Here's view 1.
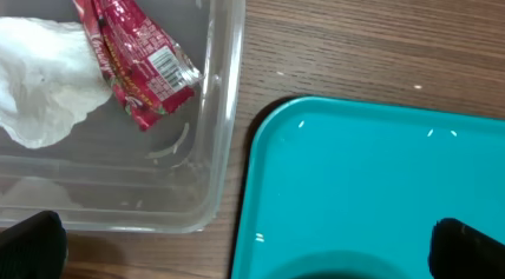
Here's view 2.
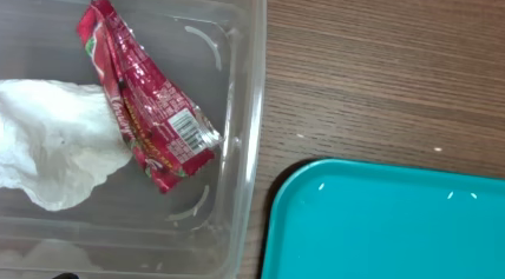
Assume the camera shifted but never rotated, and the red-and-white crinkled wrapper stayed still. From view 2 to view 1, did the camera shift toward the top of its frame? no
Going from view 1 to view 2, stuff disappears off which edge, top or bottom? bottom
